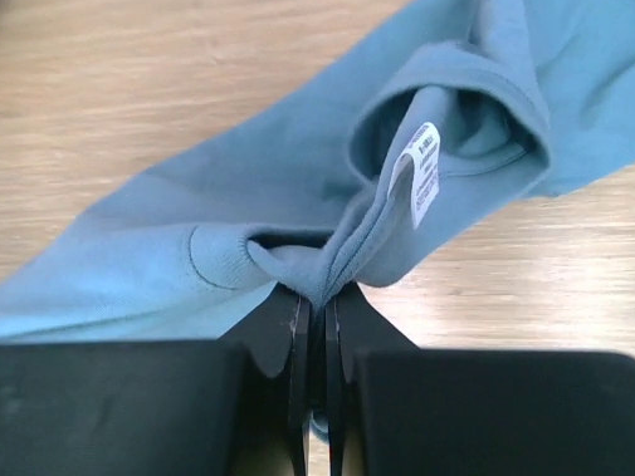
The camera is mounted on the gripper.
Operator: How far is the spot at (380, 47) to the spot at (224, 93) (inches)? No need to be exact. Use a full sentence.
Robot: The estimated distance from the spot at (224, 93) to the spot at (380, 47) is 6 in.
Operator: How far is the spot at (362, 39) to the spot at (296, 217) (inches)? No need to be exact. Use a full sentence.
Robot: The estimated distance from the spot at (296, 217) to the spot at (362, 39) is 6 in.
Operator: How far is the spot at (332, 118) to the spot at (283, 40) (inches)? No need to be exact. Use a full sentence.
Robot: The estimated distance from the spot at (283, 40) to the spot at (332, 118) is 3 in.
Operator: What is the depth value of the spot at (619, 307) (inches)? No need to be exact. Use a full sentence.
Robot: The spot at (619, 307) lies at roughly 14 in from the camera.
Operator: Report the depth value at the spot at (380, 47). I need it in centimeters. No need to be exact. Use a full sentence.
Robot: In camera coordinates, the spot at (380, 47) has a depth of 40 cm.
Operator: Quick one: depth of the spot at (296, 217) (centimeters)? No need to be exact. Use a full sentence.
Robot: The range from the camera to the spot at (296, 217) is 39 cm.
